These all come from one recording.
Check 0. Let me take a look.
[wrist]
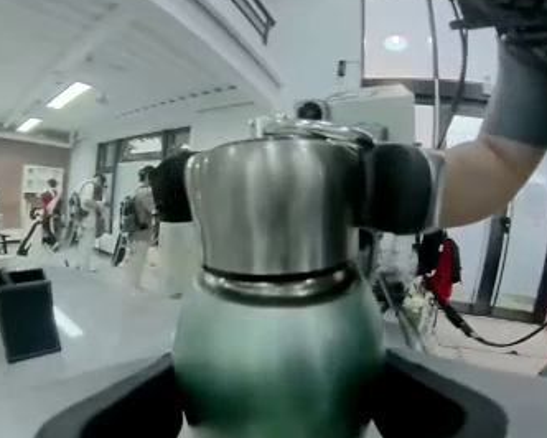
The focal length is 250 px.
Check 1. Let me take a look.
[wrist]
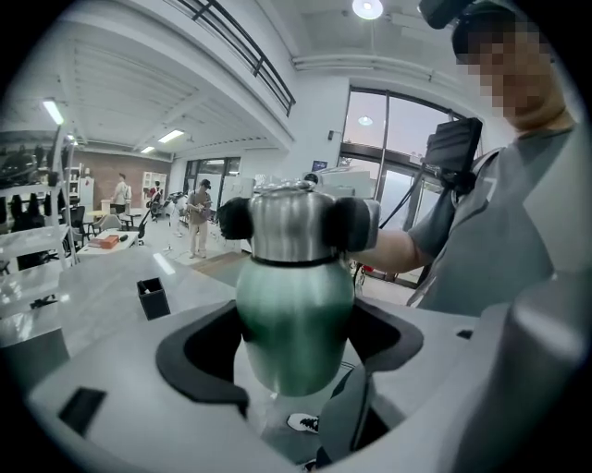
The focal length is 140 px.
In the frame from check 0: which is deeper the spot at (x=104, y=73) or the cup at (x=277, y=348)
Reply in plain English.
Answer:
The spot at (x=104, y=73), I'd say.
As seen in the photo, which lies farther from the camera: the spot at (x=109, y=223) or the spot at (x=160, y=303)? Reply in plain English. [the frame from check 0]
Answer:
The spot at (x=109, y=223) is further.
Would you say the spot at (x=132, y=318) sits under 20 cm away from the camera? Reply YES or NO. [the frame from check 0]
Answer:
NO
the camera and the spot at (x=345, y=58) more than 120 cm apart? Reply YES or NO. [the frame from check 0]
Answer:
YES
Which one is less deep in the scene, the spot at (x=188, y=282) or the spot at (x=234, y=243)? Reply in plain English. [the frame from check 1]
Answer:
It looks like the spot at (x=188, y=282) is nearer.
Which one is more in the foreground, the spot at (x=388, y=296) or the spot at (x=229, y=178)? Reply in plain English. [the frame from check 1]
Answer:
The spot at (x=388, y=296) is nearer the lens.
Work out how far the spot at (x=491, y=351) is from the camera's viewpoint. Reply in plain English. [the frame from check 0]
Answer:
I'd estimate 158.1 cm.
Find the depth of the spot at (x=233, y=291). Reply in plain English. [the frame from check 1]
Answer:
Estimated at 60.7 cm.
